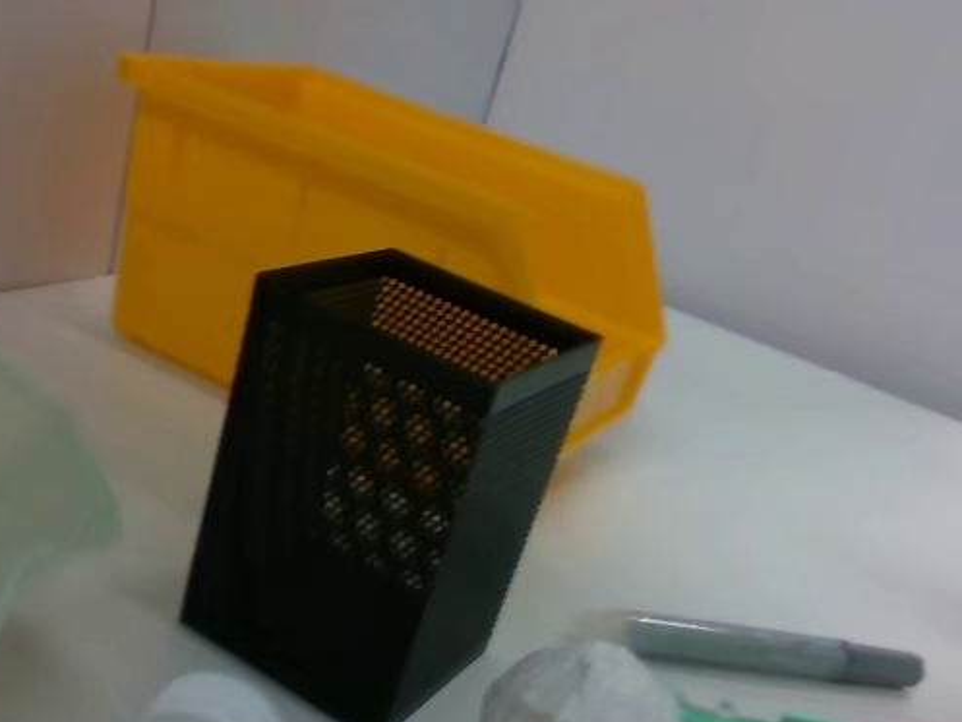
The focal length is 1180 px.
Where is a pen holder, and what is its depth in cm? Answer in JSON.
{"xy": [391, 486], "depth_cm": 29.5}
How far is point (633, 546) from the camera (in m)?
0.471
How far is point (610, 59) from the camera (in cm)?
84.4
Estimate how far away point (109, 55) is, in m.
0.537
